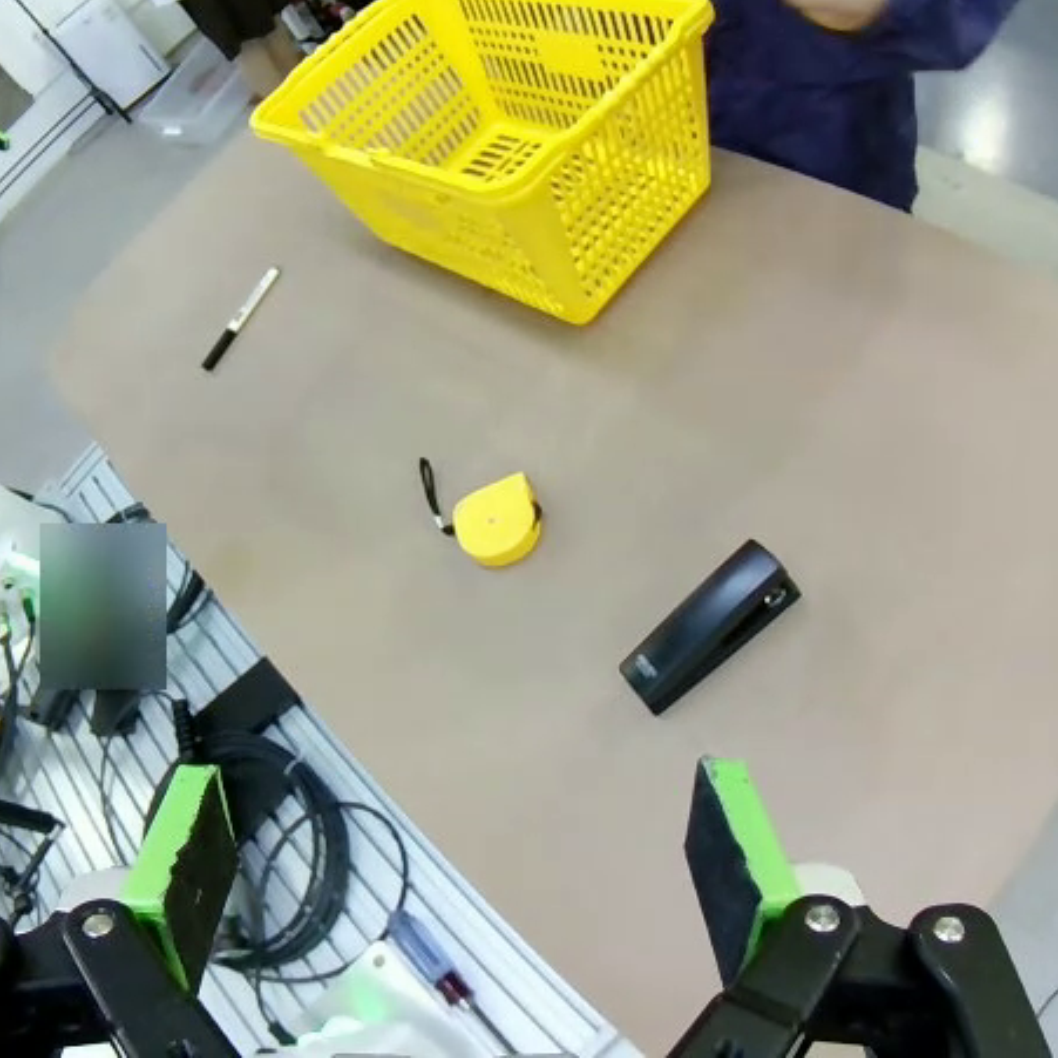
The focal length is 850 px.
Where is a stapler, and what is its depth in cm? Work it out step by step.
Location: (747, 589)
Endpoints: (639, 693), (778, 564)
Size in pixels = √((778 - 639)² + (693 - 564)²) = 190 px
Real size ≈ 11.1 cm
Distance = focal length · real size / size in pixels = 850 · 11.1 / 190 = 49.7 cm
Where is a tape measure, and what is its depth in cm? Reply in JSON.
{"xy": [498, 519], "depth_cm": 59.3}
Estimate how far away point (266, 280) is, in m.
0.889
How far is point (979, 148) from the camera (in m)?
1.624
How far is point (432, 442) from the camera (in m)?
0.683
